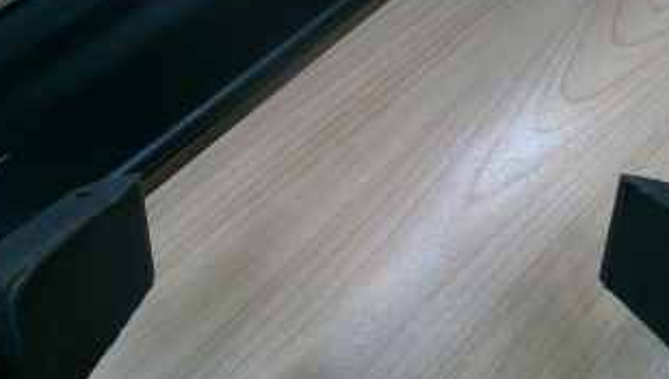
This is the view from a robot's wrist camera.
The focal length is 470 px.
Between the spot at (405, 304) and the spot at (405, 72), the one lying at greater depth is the spot at (405, 72).
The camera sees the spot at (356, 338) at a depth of 17.1 centimeters.
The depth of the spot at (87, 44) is 31.6 centimeters.
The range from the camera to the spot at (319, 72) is 26.2 centimeters.
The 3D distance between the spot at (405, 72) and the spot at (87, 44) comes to 22.3 centimeters.
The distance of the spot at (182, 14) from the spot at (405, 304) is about 24.5 centimeters.
